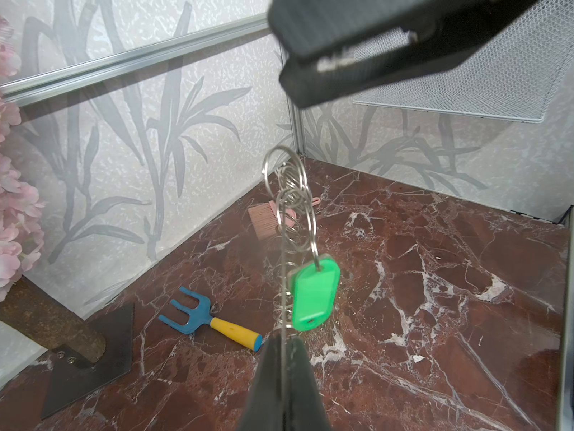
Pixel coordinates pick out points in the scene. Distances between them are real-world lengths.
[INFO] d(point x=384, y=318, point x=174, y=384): 14.4 in
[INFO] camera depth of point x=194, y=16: 21.1 in
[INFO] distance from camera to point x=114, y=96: 18.7 in
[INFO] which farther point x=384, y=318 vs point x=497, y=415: point x=384, y=318
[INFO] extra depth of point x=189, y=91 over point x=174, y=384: 7.2 in
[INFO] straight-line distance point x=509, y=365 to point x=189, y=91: 30.2 in
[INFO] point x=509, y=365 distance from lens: 13.7 in
